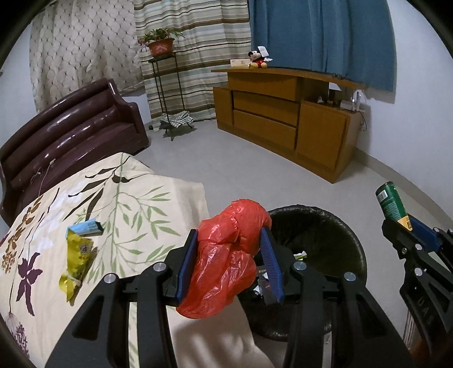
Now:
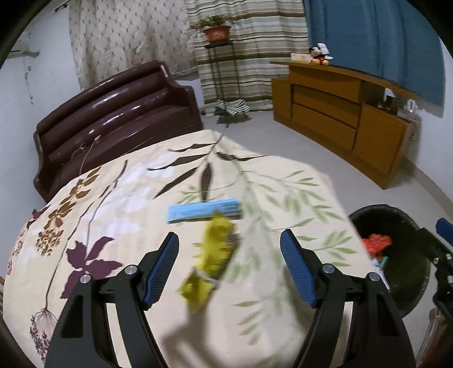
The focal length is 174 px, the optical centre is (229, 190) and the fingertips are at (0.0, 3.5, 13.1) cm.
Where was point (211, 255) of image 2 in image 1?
[70, 261]
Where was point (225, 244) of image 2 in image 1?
[80, 254]
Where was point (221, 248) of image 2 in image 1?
[79, 257]
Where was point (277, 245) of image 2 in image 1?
[115, 256]
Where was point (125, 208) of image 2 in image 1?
[48, 230]
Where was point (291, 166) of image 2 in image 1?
[155, 183]
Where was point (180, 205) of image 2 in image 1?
[73, 225]
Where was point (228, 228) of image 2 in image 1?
[80, 242]
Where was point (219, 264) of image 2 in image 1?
[77, 268]
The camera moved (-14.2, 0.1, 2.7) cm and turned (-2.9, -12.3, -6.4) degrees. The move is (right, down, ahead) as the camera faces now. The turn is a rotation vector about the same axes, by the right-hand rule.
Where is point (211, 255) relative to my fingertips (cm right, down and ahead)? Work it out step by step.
Same point in image 1: (70, 261)
Lens distortion: too large to triangulate
Estimated depth ≈ 13.7 cm
Right of the camera ≈ -1.5 cm
Down from the camera ≈ 5.4 cm
From the fingertips = (right, down, depth) - fingertips = (-1.5, 5.4, 13.7) - (0.0, 3.5, 13.1) = (-1.5, 1.9, 0.6) cm
Between the fingers? no
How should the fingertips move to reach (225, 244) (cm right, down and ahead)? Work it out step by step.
Same point in image 1: (80, 254)
Lens distortion: too large to triangulate
Estimated depth ≈ 14.5 cm
Right of the camera ≈ -0.3 cm
Down from the camera ≈ 4.7 cm
From the fingertips = (right, down, depth) - fingertips = (-0.3, 4.7, 14.5) - (0.0, 3.5, 13.1) = (-0.3, 1.2, 1.4) cm
Between the fingers? maybe
